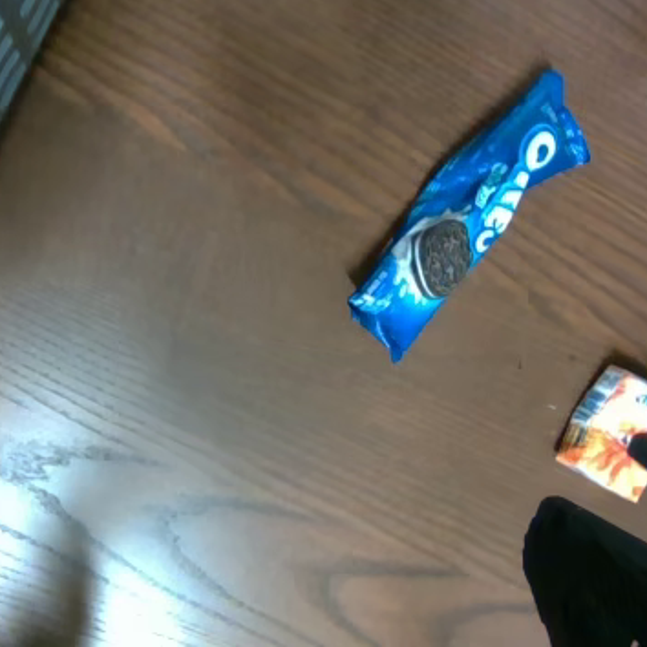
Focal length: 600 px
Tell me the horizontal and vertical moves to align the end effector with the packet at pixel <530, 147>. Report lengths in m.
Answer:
Shift it 0.167 m right and 0.012 m up.
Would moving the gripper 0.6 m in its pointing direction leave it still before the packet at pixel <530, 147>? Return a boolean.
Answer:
False
